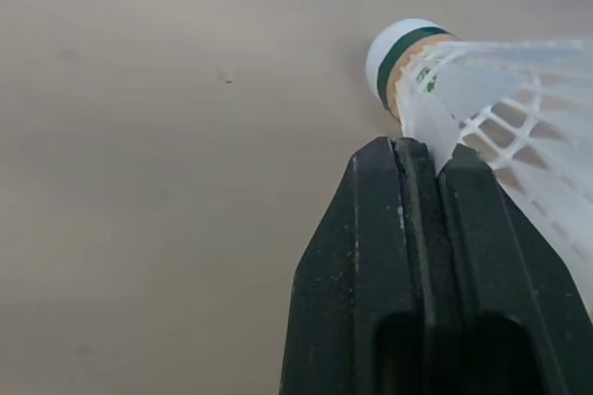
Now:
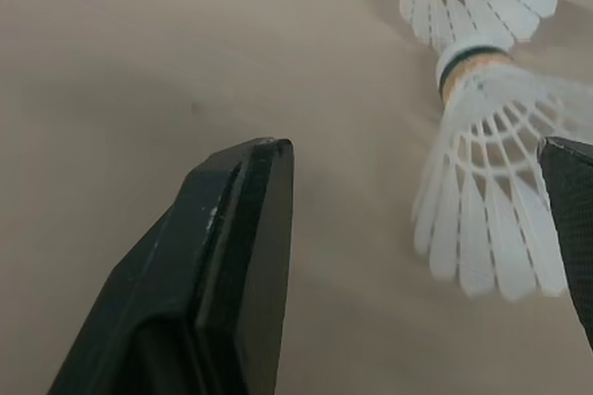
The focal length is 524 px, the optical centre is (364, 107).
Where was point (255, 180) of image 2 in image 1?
on the gripper
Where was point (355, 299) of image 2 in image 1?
out of view
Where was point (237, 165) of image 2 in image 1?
on the gripper
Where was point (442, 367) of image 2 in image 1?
out of view
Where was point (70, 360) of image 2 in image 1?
on the gripper
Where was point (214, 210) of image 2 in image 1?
on the gripper
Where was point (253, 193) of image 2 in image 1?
on the gripper
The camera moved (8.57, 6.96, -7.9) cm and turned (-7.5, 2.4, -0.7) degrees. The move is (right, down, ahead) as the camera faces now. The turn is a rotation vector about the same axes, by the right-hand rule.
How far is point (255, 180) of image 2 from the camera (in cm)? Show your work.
In image 1: it moves with the camera, so can't triangulate
Depth by eye: about 7.6 cm
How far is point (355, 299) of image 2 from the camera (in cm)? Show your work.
In image 1: out of view, so can't triangulate
Depth by eye: about 12.0 cm
